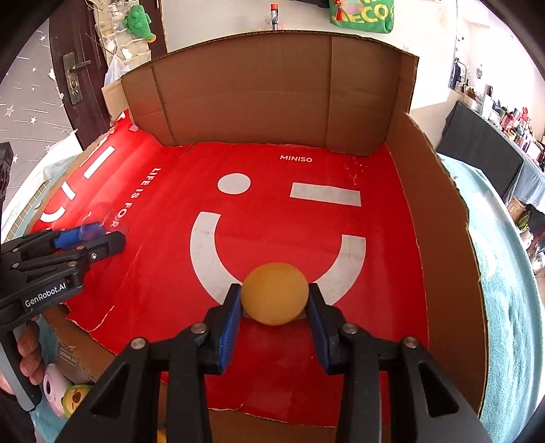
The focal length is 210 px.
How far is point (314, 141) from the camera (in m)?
0.219
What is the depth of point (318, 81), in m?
0.162
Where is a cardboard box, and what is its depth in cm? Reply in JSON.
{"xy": [272, 85], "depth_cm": 17.5}
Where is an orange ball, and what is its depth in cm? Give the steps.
Pixel: (275, 292)
Opposite edges: (241, 294), (308, 294)
Size in the image = 308 - 241 = 67 px
Real size ~ 3.7 cm
Depth = focal length * real size / size in the image = 210 * 3.7 / 67 = 11.6 cm
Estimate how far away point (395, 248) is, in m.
0.132
